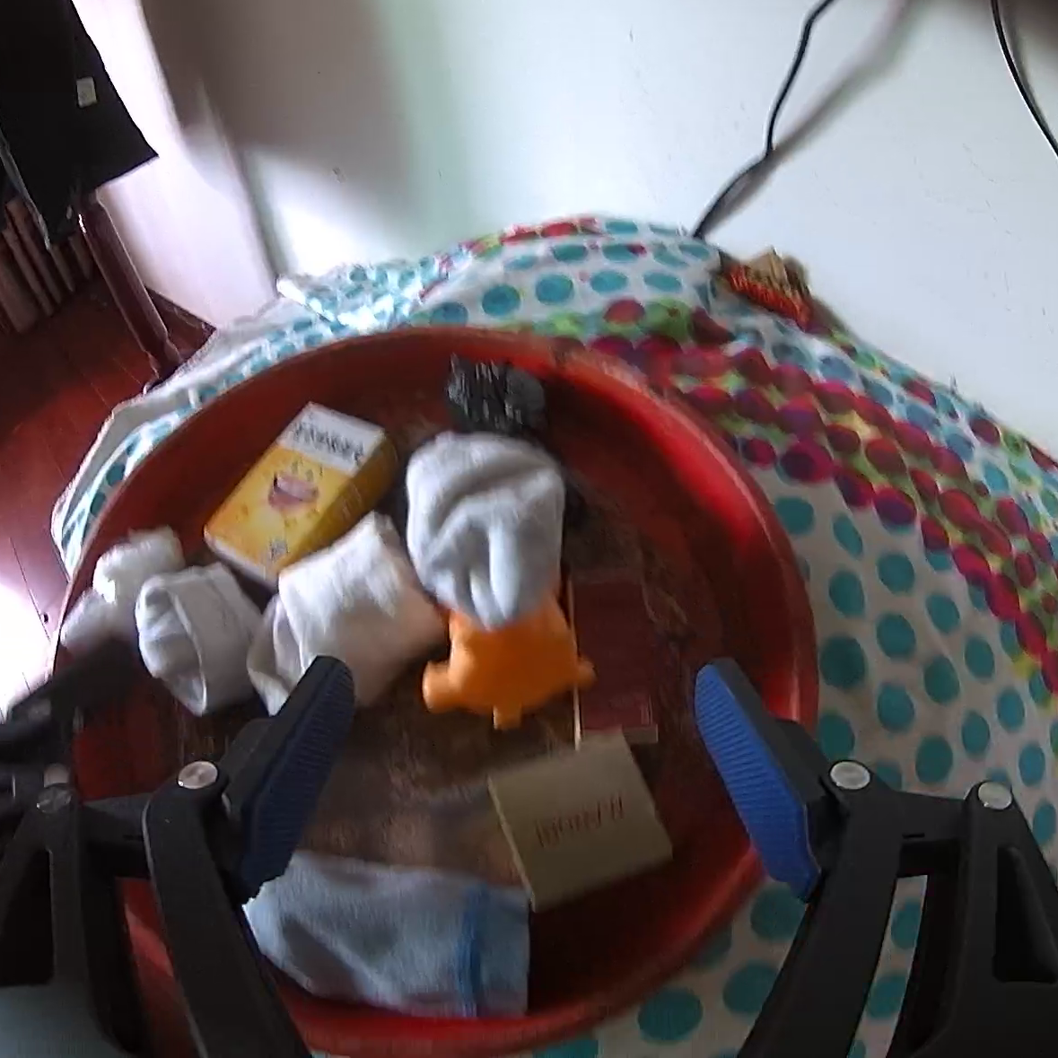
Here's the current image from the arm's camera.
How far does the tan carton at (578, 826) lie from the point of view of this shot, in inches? The estimated depth of the tan carton at (578, 826) from the camera is 5.6 in.
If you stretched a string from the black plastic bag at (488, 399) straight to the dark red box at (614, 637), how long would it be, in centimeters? The segment joining the black plastic bag at (488, 399) and the dark red box at (614, 637) has a length of 12.3 cm.
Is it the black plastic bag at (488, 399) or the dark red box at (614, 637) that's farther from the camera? Of the pair the black plastic bag at (488, 399) and the dark red box at (614, 637), the one farther out is the black plastic bag.
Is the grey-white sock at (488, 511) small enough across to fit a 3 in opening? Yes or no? yes
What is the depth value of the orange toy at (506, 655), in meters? The orange toy at (506, 655) has a depth from the camera of 0.164 m.
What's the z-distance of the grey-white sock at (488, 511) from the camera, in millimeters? The distance between the lens and the grey-white sock at (488, 511) is 143 mm.
